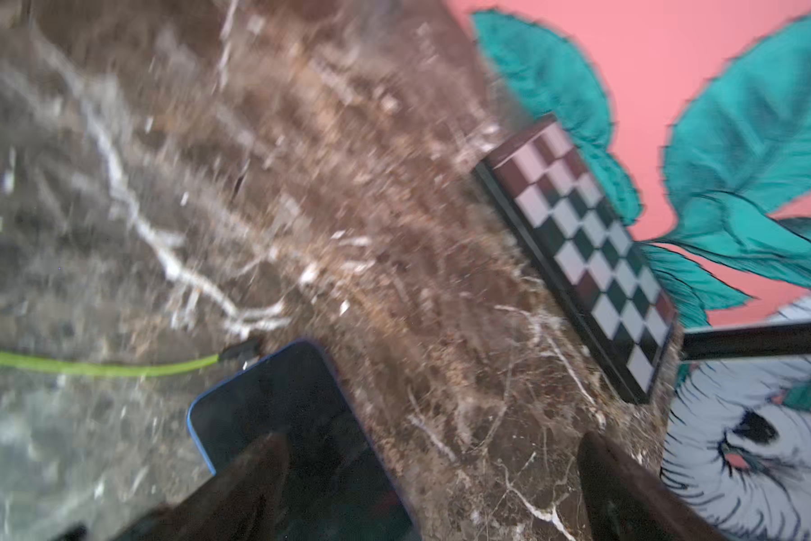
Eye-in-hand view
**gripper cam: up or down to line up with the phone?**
down

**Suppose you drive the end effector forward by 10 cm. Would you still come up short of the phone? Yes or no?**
no

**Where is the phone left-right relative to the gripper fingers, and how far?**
left: 5.2 cm

